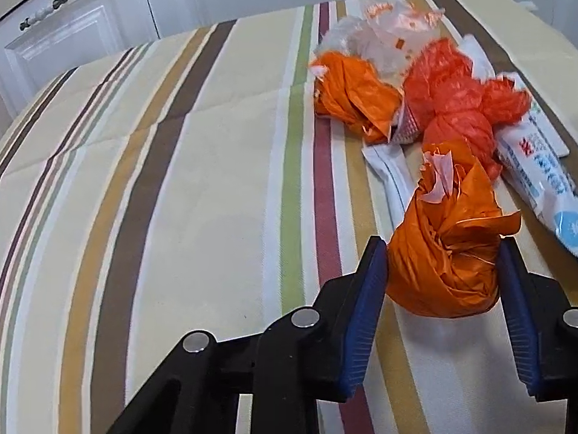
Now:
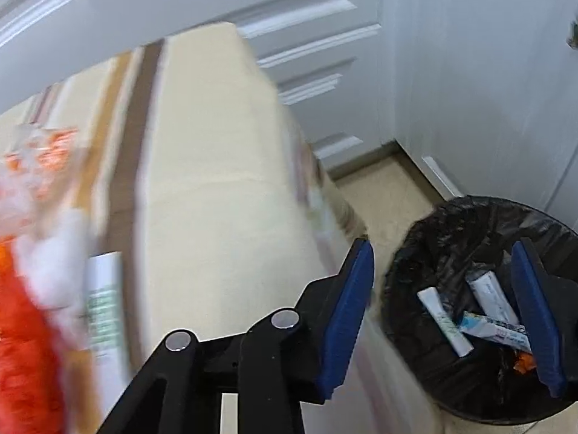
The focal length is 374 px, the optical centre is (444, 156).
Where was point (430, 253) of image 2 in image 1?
out of view
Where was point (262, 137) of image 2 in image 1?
[573, 47]
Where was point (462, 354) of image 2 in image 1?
out of view
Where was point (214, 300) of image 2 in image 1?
out of view
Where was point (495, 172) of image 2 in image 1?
out of view
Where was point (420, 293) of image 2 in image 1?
out of view
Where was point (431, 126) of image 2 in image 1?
out of view
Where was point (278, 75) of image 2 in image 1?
hidden
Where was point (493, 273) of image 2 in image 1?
out of view
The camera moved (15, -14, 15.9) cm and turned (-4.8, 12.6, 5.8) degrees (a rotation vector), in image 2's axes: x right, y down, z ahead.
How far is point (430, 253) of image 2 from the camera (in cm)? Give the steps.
Same point in image 1: out of view, so can't triangulate
Estimated depth ≈ 45.1 cm
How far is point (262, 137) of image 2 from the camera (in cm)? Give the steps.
Same point in image 1: (573, 47)
Lens distortion: too large to triangulate
Estimated depth ≈ 20.8 cm
